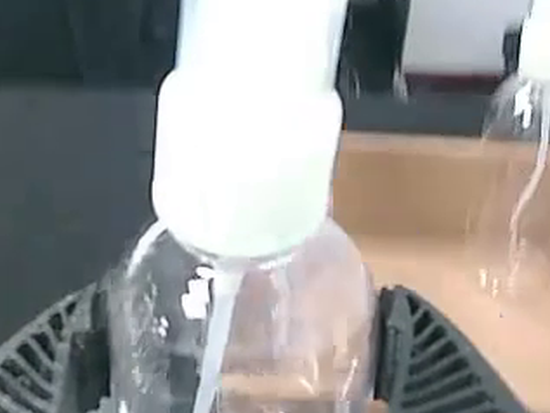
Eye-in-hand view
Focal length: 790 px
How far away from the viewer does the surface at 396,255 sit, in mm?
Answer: Looks like 401 mm.
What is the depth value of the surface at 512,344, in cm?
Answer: That's 35.7 cm.
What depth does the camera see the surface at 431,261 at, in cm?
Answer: 39.8 cm from the camera.
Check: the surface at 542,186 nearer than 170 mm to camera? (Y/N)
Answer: N
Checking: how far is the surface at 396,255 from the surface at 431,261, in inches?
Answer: I'd say 0.7 in.
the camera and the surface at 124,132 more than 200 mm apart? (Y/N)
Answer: Y
